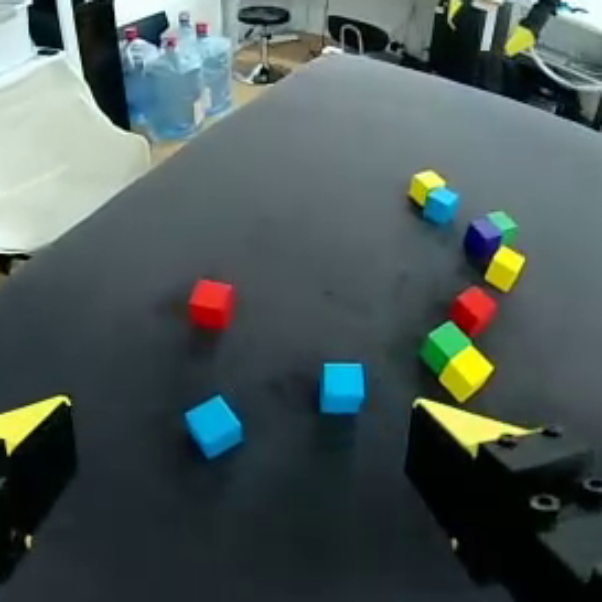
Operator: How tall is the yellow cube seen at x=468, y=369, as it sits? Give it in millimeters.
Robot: Around 29 millimetres
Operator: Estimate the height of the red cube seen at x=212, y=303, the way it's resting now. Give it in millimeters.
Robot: Around 30 millimetres
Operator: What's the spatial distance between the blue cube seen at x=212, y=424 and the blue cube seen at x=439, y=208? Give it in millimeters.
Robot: Around 361 millimetres
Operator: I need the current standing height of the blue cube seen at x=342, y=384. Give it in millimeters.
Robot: Around 29 millimetres
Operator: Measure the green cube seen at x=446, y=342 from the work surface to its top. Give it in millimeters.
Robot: Around 29 millimetres
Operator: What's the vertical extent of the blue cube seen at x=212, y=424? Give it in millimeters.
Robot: Around 29 millimetres
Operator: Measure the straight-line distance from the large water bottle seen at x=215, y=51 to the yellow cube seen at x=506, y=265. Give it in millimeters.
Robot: Around 2018 millimetres
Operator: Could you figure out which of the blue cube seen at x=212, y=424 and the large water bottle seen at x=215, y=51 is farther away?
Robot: The large water bottle
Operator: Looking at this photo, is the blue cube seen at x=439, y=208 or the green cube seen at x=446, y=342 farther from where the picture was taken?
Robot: The blue cube
